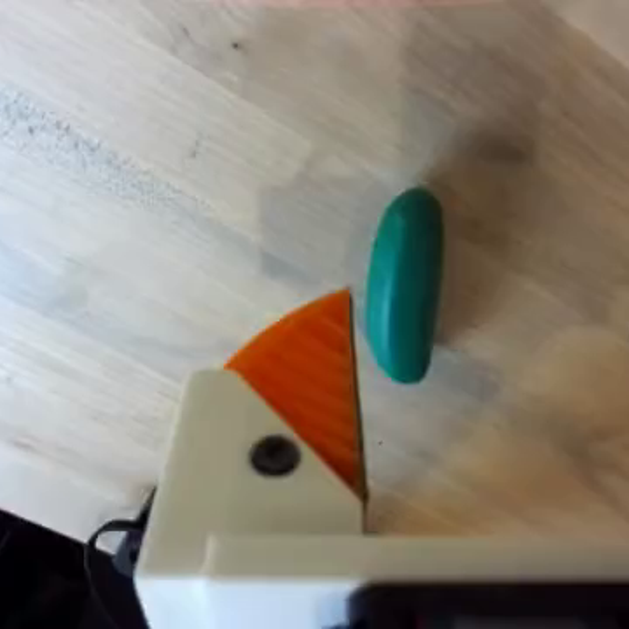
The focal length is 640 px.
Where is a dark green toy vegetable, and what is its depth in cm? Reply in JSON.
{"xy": [406, 264], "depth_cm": 25.6}
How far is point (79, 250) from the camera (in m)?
0.29
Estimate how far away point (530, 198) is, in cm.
27.8
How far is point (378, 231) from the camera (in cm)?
26.3
